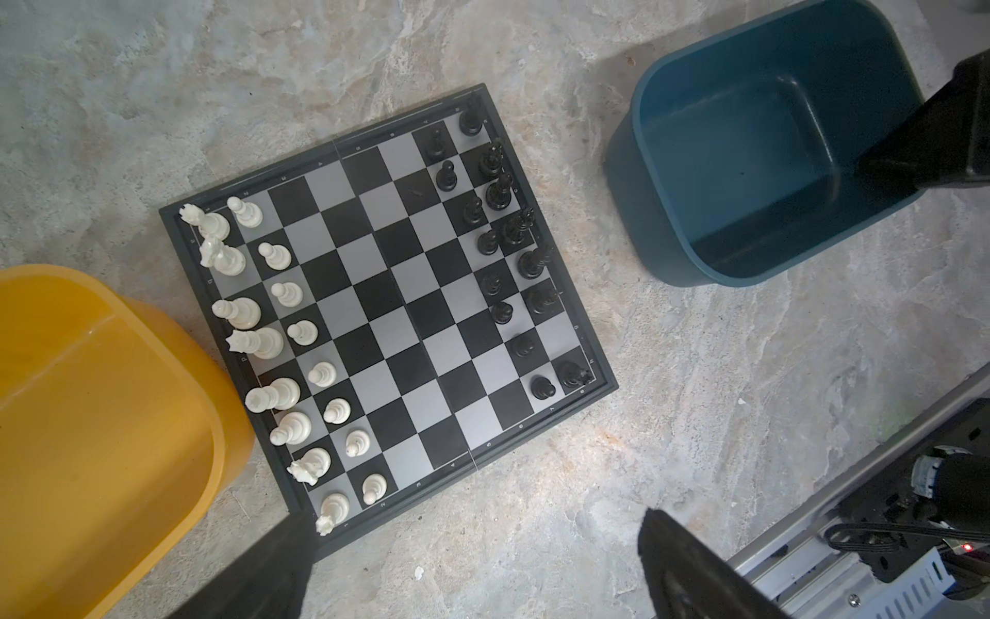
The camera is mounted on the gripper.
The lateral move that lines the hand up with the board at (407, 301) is 1.9 inches to the left.
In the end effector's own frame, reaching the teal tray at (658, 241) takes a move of 5.5 inches to the right, 1.1 inches up and 7.7 inches forward.
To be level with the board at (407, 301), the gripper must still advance 6.9 inches.
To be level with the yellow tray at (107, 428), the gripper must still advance 5.1 inches.
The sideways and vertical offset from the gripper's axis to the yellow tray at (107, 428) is 10.1 inches to the left and 3.0 inches down.
